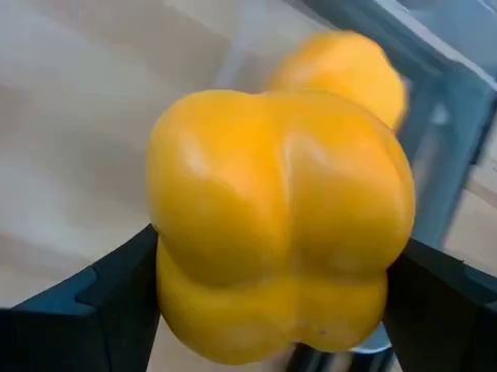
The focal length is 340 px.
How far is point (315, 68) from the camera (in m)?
0.16
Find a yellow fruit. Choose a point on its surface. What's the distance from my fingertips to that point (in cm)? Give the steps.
Where the fingertips would meet: at (275, 242), depth ≈ 10.9 cm
Yellow fruit: at (280, 194), depth ≈ 7.0 cm
Ahead = object depth - fingertip depth = 7.0 - 10.9 = -3.9 cm
Right of the fingertips ≈ -0.3 cm
Down from the fingertips ≈ -1.7 cm
Straight-line distance = √(ahead² + right² + down²) = √((-3.9)² + (-0.3)² + (-1.7)²) = 4.3 cm
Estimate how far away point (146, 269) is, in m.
0.08
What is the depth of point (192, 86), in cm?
22.2
